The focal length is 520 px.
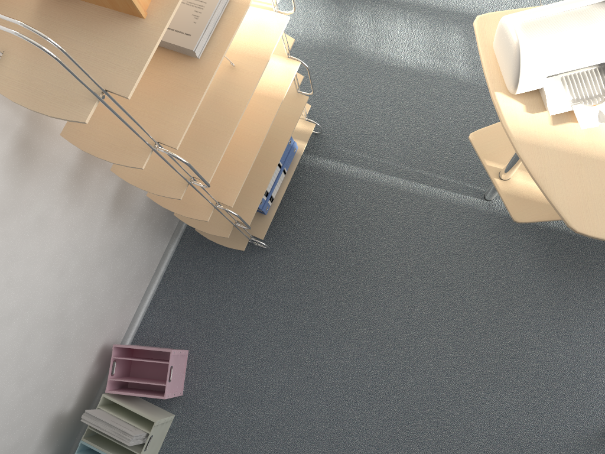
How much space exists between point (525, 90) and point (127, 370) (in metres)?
1.83

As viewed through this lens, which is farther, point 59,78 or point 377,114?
point 377,114

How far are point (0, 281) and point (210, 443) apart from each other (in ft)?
3.63

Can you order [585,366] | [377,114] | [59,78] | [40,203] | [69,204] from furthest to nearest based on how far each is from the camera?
[377,114] > [585,366] > [69,204] > [40,203] > [59,78]

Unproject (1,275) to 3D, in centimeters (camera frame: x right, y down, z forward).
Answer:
(-82, 13, 142)

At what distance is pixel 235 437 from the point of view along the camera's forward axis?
2121 mm

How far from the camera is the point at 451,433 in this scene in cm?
202

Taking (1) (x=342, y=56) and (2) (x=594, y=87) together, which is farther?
(1) (x=342, y=56)

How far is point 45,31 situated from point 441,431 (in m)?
1.86

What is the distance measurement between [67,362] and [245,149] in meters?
1.02

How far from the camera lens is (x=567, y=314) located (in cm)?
207

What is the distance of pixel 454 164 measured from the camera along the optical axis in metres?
2.27

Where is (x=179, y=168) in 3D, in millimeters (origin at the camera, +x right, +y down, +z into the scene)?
(-344, -164, 1463)

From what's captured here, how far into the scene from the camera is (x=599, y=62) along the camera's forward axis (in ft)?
4.77

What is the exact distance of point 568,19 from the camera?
1.42m

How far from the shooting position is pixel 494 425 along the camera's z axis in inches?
79.2

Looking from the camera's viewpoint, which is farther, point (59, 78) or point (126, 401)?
point (126, 401)

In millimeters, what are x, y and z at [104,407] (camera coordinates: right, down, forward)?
(-774, 705, 2053)

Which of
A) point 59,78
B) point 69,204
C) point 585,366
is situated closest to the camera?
point 59,78

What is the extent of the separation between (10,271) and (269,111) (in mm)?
910

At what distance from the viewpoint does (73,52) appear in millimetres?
1000

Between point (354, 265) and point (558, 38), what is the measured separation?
1.15 meters

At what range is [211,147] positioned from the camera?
1.46 metres
